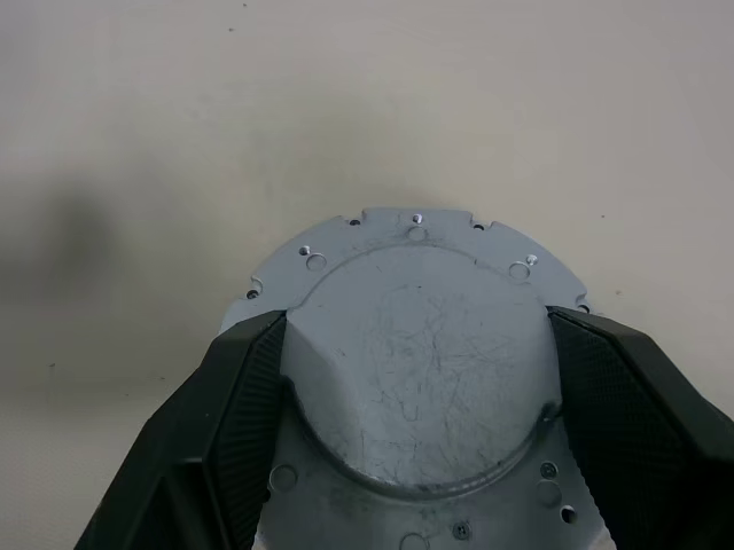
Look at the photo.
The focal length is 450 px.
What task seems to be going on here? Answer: The gripper seems to be grasping or handling a round metal part.
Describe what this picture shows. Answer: A scratched, round grey metal part with small holes around its rim sits between two black gripper fingers above a pale, slightly marked surface.
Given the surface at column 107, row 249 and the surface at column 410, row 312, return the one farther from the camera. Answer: Between the surface at column 107, row 249 and the surface at column 410, row 312, the more distant from the lens is the surface at column 107, row 249.
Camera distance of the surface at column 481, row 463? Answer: The depth of the surface at column 481, row 463 is 3.2 inches.
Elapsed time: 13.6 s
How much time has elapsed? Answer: 13.6 seconds
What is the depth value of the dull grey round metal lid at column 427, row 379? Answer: The dull grey round metal lid at column 427, row 379 sits 3.5 inches from the camera.
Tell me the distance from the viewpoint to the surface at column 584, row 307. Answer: The camera is separated from the surface at column 584, row 307 by 4.0 inches.
